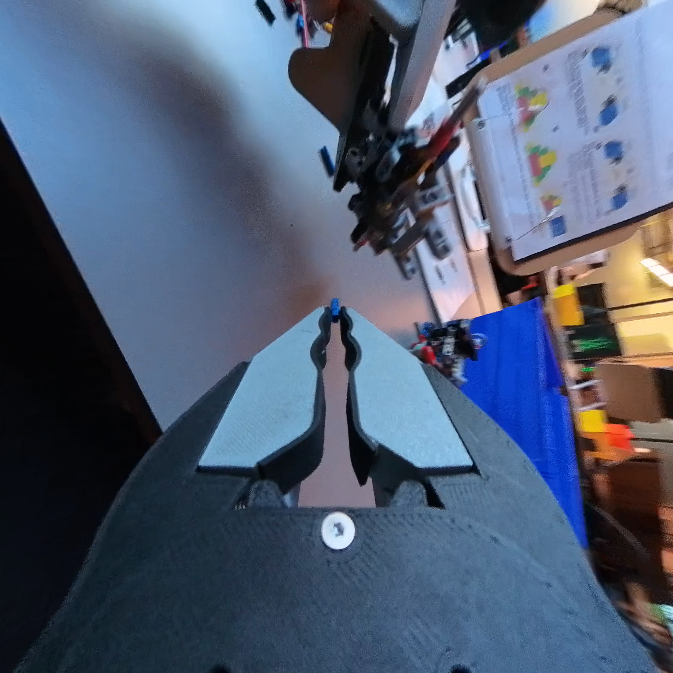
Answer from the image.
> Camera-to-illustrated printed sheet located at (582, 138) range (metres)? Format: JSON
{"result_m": 0.45}
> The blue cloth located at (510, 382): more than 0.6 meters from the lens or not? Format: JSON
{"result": false}
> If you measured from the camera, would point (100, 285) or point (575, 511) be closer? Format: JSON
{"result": "point (100, 285)"}
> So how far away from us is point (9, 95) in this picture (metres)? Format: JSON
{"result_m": 0.11}
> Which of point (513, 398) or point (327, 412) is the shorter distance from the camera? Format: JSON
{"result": "point (327, 412)"}
